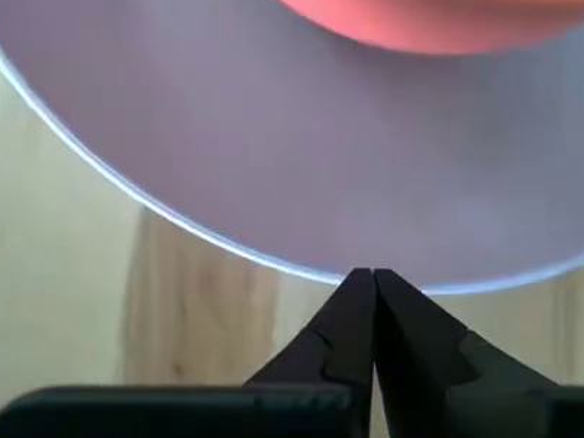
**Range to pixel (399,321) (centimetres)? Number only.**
7.7

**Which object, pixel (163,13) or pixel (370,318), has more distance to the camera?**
pixel (163,13)

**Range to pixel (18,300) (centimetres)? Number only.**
14.1

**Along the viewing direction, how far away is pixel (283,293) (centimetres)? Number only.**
14.9

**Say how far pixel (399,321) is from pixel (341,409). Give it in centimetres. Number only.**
4.6

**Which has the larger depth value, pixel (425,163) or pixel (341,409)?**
pixel (425,163)

